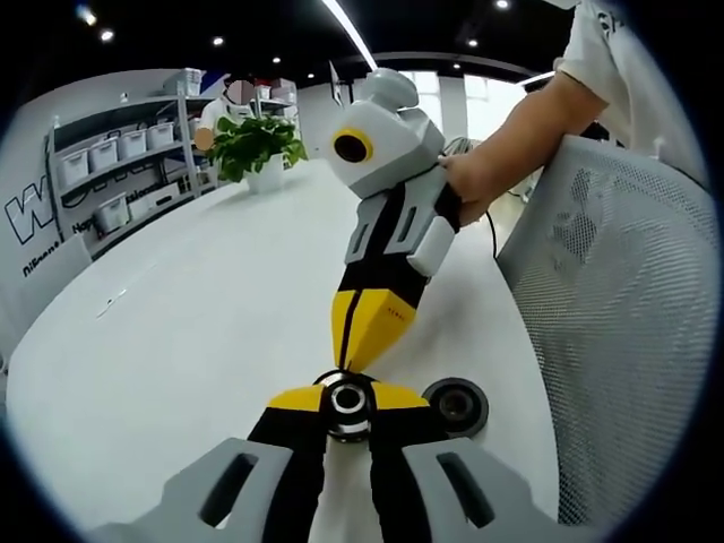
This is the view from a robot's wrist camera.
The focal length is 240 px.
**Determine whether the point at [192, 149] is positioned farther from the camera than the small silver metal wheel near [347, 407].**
yes

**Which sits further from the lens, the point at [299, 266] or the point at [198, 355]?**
the point at [299, 266]

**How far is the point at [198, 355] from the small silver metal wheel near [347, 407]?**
15.3 cm

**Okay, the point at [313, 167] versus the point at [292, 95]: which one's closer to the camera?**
the point at [313, 167]

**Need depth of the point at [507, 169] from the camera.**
19.2 cm

